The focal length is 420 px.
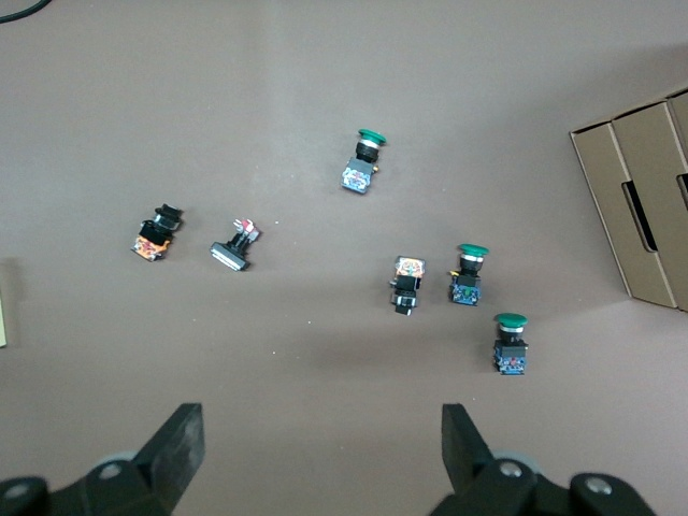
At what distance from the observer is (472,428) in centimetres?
12.7

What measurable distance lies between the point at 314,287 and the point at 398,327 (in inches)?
5.03

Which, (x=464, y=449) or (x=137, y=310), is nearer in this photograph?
(x=464, y=449)

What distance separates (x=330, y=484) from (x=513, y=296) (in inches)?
14.72

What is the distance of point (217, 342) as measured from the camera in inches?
22.99

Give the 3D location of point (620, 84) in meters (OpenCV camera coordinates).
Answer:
(0.357, -0.229, 0.537)

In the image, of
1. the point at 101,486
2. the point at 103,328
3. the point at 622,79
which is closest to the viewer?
the point at 101,486

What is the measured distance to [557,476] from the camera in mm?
586

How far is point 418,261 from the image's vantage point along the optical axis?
1.771 feet

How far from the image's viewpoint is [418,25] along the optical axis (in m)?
0.54

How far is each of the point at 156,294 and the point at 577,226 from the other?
1.919 feet

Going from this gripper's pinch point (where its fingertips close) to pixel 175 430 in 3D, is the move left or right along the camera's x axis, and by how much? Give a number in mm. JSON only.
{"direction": "left", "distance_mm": 43}

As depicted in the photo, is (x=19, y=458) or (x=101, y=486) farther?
(x=19, y=458)

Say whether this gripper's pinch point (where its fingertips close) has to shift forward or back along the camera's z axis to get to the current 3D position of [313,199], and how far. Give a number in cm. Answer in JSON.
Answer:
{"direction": "forward", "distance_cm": 39.8}

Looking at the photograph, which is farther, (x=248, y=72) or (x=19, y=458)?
(x=19, y=458)

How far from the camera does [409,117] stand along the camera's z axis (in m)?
0.55

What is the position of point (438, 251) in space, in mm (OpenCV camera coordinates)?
(123, -12, 563)

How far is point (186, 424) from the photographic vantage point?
0.14m

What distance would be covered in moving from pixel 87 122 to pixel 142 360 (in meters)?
0.34

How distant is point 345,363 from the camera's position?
22.89 inches

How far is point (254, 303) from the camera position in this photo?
1.894ft

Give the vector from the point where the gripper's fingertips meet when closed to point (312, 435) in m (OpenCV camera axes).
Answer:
(-0.039, 0.192, 0.429)

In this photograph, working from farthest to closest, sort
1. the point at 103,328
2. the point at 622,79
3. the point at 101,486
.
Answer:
1. the point at 103,328
2. the point at 622,79
3. the point at 101,486

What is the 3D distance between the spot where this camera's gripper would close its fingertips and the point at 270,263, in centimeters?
42.2

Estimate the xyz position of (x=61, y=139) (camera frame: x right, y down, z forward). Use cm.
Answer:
(-39.0, -16.5, 56.4)

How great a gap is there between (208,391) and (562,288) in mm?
515

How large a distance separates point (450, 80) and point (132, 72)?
16.70 inches
